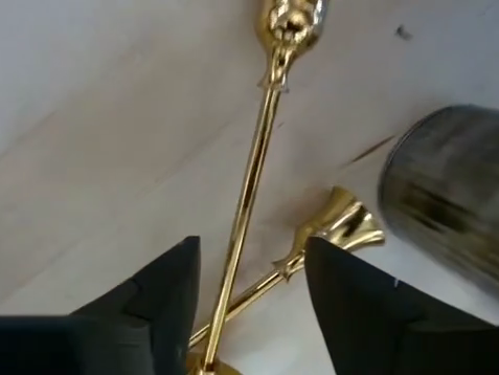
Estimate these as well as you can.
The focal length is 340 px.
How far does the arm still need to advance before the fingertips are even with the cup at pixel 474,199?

2.1 cm

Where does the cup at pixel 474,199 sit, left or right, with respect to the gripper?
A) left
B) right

B

